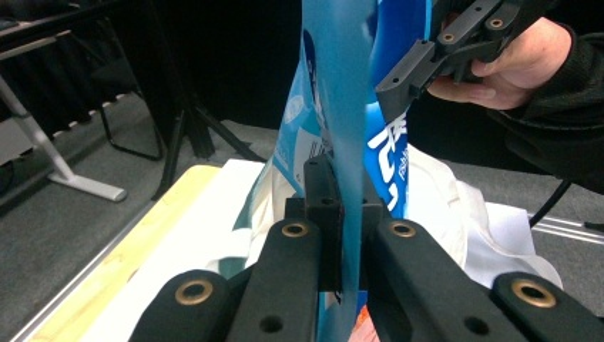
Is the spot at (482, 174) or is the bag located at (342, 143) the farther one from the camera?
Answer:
The spot at (482, 174).
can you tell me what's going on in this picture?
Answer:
a black gripper has the edge of a blue plastic package between its jaws above a white surface, with someone's hand and another black gripper-like device at the upper right.
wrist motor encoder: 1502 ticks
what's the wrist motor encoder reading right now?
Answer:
1502 ticks
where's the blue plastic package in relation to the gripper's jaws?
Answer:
the edge of the blue plastic package is between the gripper's black jaws.
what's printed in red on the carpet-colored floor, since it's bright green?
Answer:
the floor is actually grey, not green, and no red print shows on it.
